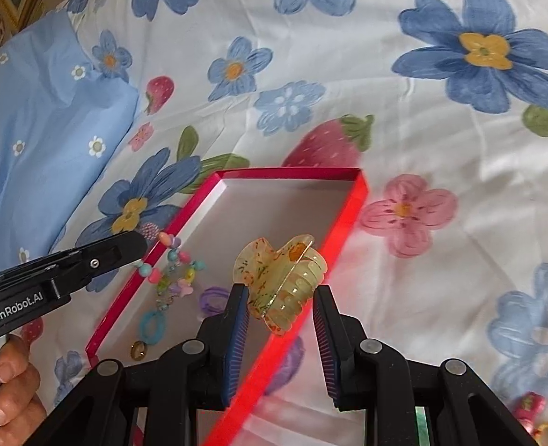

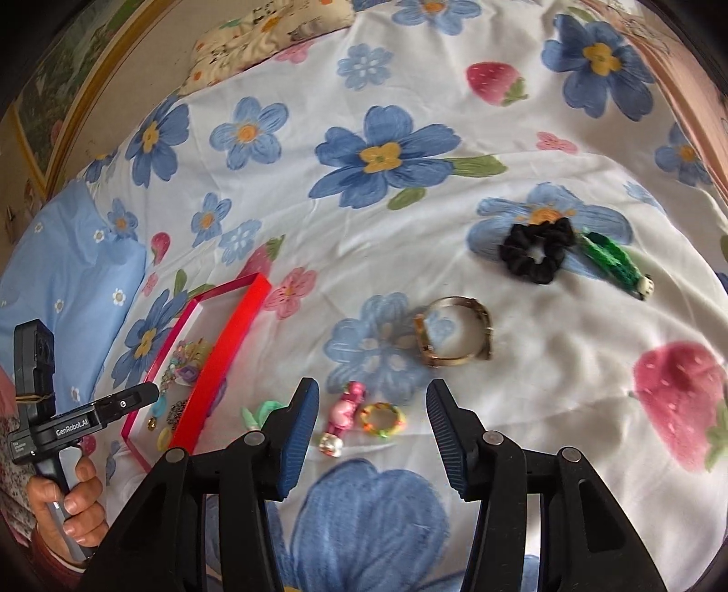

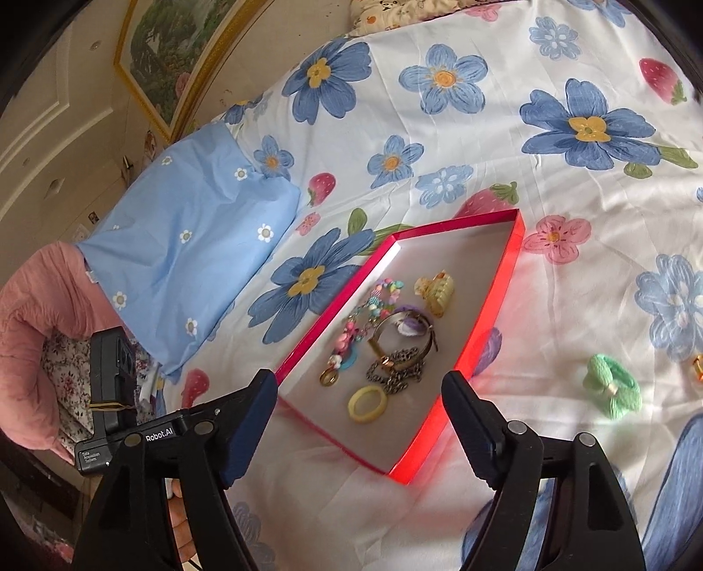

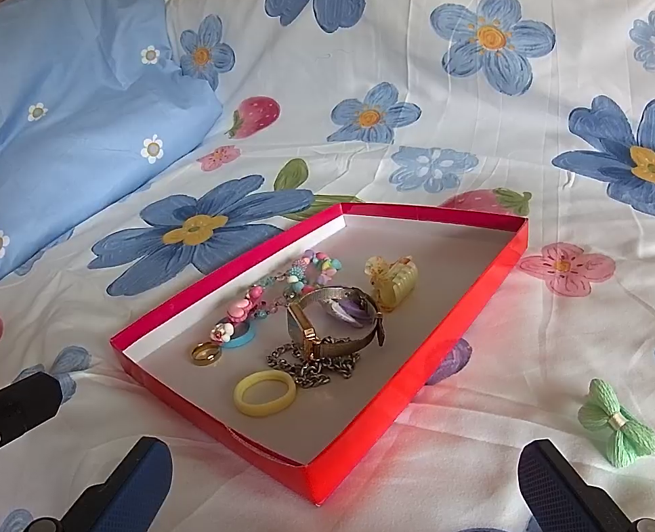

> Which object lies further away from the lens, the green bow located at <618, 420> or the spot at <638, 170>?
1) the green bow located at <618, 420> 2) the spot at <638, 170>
2
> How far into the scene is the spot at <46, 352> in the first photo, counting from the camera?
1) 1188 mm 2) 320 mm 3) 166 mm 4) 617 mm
2
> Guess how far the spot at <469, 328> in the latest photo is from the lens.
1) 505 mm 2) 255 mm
2
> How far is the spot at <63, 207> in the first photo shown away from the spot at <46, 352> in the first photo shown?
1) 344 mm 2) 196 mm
1
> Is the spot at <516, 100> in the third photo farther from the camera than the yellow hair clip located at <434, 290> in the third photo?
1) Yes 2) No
1
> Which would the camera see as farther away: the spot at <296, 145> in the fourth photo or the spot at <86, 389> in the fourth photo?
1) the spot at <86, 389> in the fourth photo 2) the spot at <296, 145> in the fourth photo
2
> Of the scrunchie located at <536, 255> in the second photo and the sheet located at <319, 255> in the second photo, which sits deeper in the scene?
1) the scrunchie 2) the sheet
2
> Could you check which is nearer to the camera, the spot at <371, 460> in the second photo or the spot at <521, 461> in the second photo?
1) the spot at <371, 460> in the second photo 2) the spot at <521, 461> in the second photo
2
